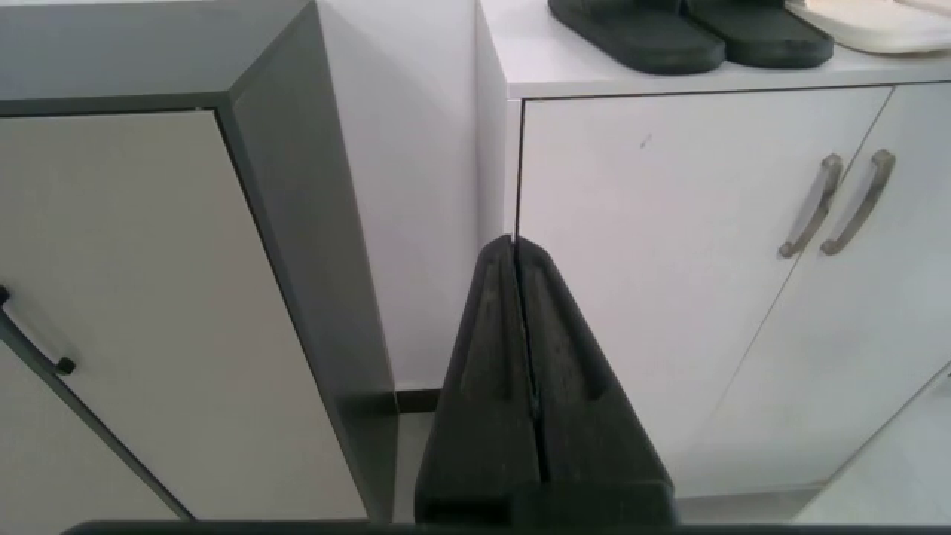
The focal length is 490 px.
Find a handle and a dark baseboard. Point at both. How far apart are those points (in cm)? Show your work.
Handle: pixel (883, 158), depth ≈ 27.4 cm
Dark baseboard: pixel (413, 400), depth ≈ 82.7 cm
Offset across the image ≈ 43.9 cm
Depth offset = 82.7 − 27.4 = 55.3 cm
Total distance = √(offset across the image² + depth offset²) = √(43.9² + 55.3²) = 70.6 cm
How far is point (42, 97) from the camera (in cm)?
24.2
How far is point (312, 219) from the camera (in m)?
0.385
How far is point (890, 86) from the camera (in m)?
0.251
